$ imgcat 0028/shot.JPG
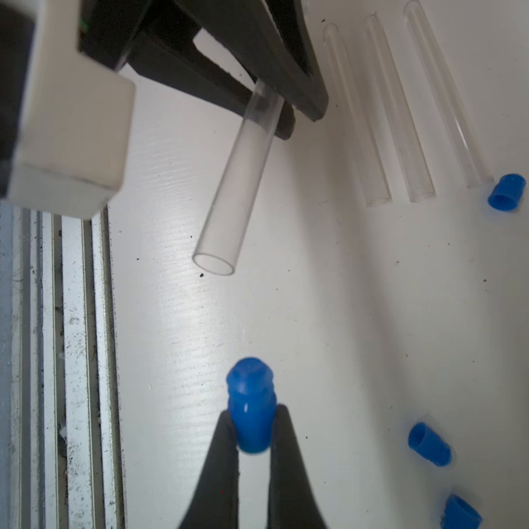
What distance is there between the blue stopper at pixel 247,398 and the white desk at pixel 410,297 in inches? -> Around 6 inches.
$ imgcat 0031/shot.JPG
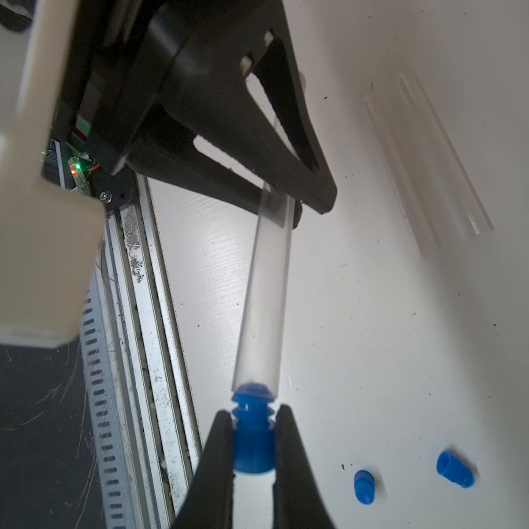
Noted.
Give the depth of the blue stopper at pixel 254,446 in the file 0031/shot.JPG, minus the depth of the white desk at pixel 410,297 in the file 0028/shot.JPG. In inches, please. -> -5 inches.
